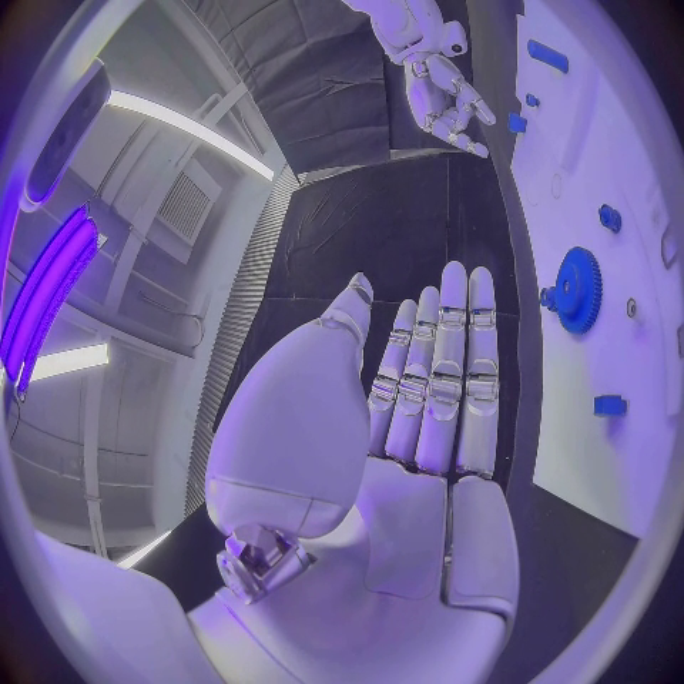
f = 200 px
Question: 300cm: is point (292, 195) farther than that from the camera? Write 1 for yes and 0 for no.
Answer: 0

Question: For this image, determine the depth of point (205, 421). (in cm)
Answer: About 128.5cm.

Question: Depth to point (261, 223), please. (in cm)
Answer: About 159.6cm.

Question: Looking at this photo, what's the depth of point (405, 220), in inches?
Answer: About 31.7in.

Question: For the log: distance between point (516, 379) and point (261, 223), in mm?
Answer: About 2007mm.

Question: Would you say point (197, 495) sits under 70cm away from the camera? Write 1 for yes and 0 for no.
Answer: 0

